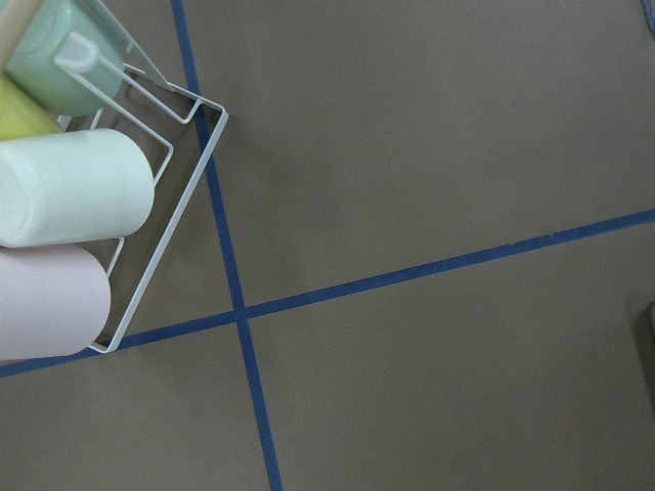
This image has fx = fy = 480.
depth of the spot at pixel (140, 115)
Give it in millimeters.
Roughly 422 mm from the viewpoint.

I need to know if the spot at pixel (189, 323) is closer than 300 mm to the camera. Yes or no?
no

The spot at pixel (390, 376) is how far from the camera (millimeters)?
Roughly 393 mm.

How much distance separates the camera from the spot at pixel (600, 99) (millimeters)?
Roughly 408 mm from the viewpoint.

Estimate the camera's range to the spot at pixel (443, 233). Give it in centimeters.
The spot at pixel (443, 233) sits about 40.2 cm away.

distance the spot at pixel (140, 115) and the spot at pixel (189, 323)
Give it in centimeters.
Straight line: 18.9 cm.

